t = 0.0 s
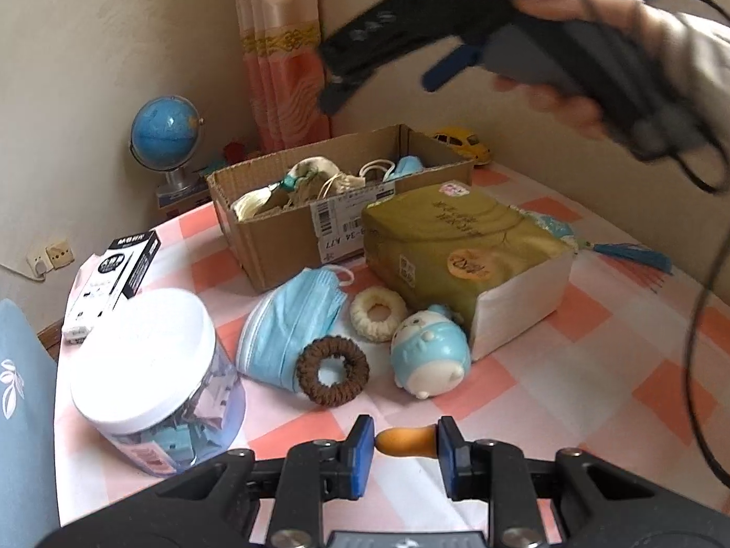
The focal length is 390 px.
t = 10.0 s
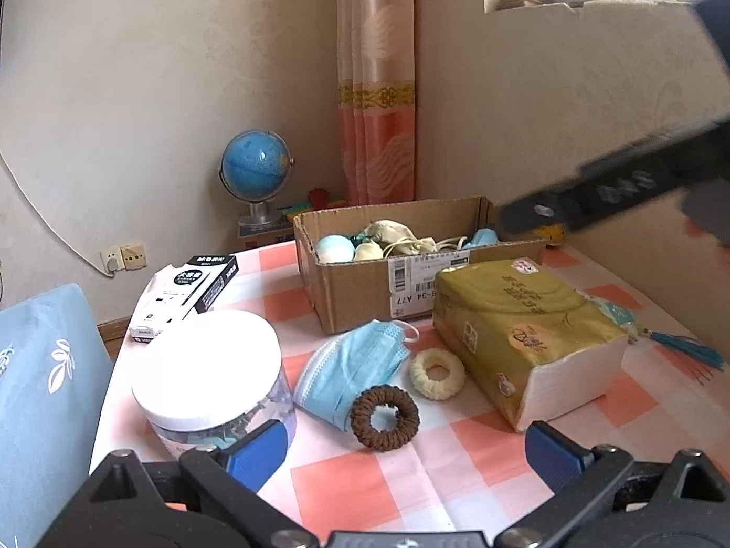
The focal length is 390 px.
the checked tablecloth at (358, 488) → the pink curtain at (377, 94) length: 83.6 cm
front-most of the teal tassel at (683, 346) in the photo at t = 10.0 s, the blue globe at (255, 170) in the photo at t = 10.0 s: the teal tassel
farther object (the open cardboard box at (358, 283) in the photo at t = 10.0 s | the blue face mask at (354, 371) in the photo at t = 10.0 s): the open cardboard box
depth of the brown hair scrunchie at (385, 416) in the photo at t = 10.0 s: 26.4 cm
